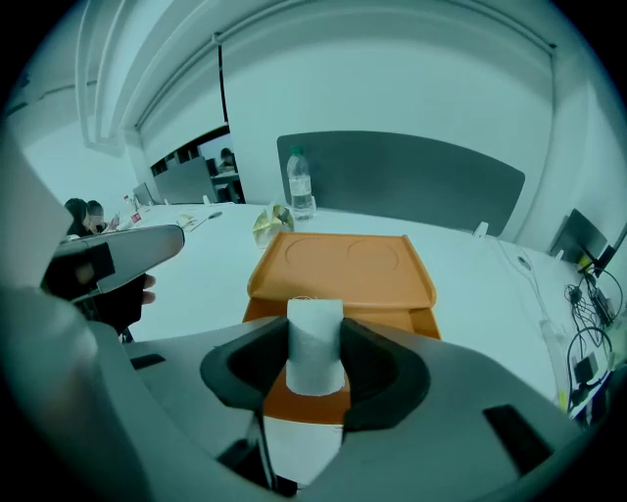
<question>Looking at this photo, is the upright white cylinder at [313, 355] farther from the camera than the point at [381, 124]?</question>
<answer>no</answer>
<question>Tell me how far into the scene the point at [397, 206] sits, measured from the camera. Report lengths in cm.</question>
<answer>about 42.1 cm</answer>
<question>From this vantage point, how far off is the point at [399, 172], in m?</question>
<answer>about 0.356 m</answer>
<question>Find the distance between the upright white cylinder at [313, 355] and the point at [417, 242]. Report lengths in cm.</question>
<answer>about 39.4 cm</answer>
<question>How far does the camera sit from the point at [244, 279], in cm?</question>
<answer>about 29.9 cm</answer>
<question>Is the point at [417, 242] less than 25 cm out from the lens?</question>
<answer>no</answer>
